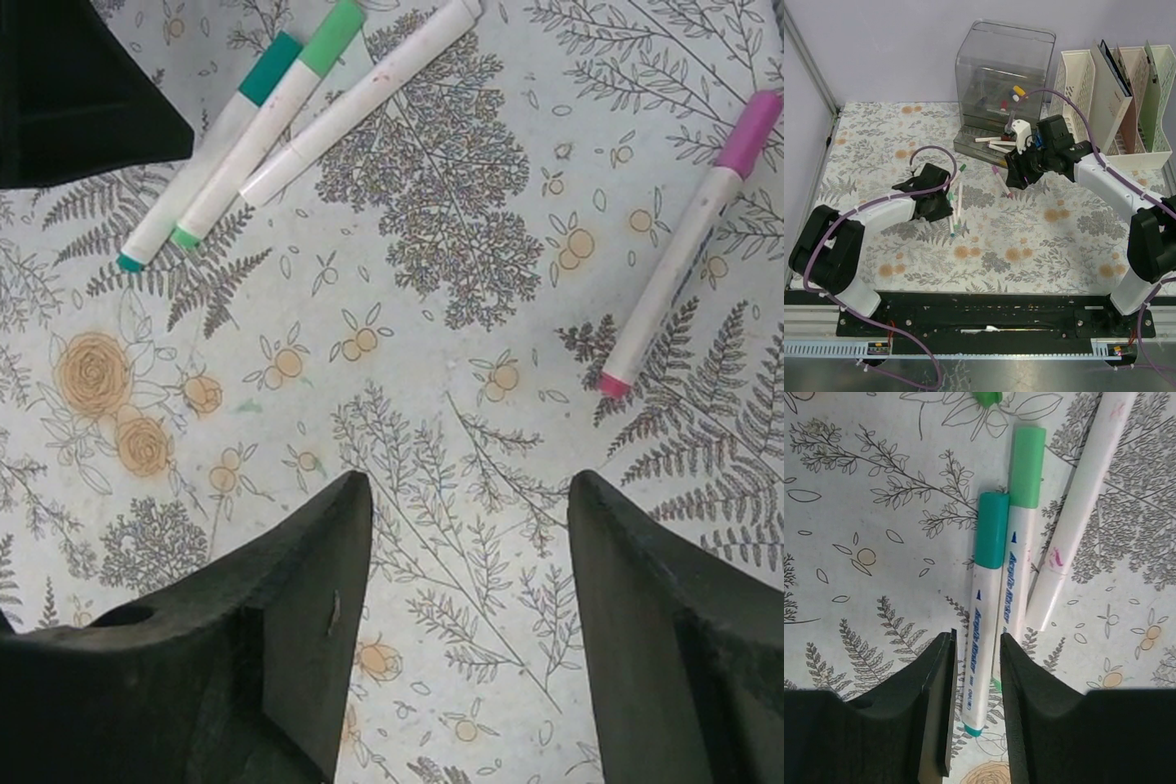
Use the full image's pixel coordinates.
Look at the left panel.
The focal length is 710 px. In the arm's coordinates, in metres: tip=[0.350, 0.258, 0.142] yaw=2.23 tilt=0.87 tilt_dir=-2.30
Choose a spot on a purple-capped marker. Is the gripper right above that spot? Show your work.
Purple-capped marker: at (678, 262)
Going straight down, the gripper lands at: (544, 437)
Offset right in the picture ~ 0.051 m
Offset up in the picture ~ 0.066 m
Picture right, in the arm's axes = (cos(yaw), sin(yaw)) = (cos(2.23), sin(2.23)) = (-0.612, 0.790)
Picture up, in the arm's axes = (-sin(yaw), cos(yaw)) = (-0.790, -0.612)
Move = offset right * picture right + offset up * picture up = 0.051 * (-0.612, 0.790) + 0.066 * (-0.790, -0.612) = (-0.083, 0.000) m
Target = tip + move = (0.350, 0.258) + (-0.083, 0.000) = (0.267, 0.258) m
Length of the move = sqrt((-0.083)**2 + 0.000**2) = 0.083 m
Lined up (within 0.02 m)? 0.083 >= 0.02, so no
